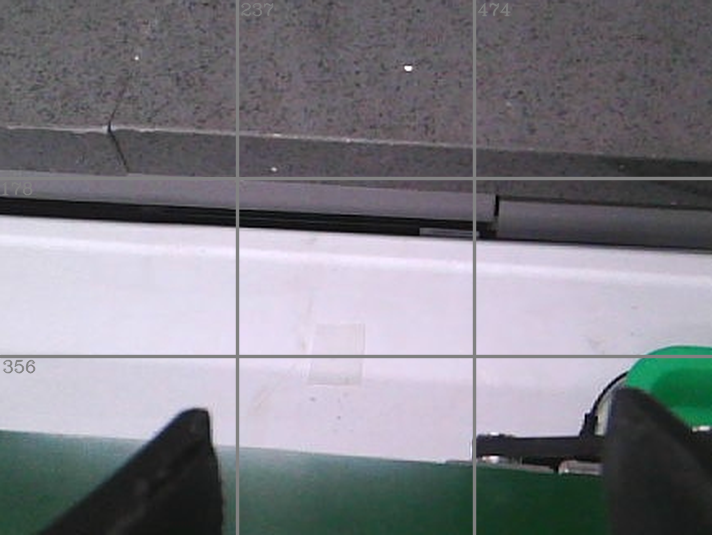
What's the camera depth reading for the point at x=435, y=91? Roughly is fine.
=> 48 cm
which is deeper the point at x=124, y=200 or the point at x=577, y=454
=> the point at x=124, y=200
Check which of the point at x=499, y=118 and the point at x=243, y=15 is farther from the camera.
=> the point at x=243, y=15
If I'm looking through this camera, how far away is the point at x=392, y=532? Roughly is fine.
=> 35 cm
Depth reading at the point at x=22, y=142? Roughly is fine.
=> 49 cm
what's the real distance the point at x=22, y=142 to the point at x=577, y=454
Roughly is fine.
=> 36 cm
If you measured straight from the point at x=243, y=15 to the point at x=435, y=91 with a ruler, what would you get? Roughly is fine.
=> 14 cm
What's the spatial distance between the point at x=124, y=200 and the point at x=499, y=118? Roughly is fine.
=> 26 cm
